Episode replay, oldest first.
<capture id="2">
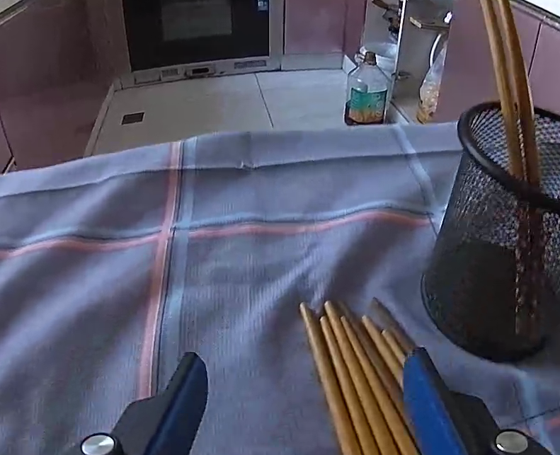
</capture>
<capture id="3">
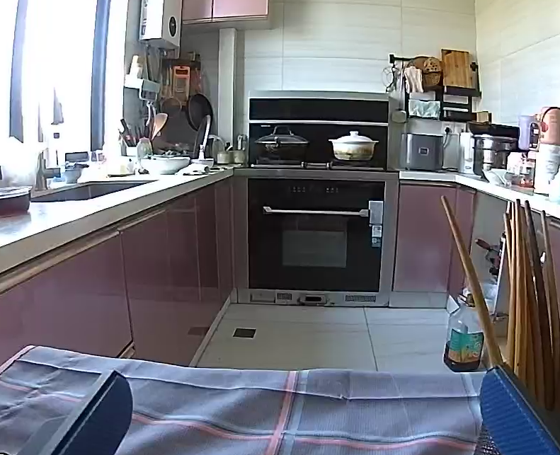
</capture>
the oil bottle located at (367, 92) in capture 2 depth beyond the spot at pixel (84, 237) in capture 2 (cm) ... 144.2
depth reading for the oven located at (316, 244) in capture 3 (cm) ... 244.2
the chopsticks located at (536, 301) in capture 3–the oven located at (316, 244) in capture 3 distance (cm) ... 218.9
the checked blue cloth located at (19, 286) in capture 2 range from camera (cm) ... 21.4
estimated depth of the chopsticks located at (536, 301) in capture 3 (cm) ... 25.4
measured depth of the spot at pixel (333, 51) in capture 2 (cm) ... 230.2
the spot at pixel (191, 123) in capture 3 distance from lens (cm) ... 273.2
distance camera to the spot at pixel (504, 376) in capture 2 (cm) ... 17.7
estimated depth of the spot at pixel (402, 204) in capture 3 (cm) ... 232.5
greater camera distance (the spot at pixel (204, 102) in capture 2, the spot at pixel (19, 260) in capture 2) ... spot at pixel (204, 102) in capture 2
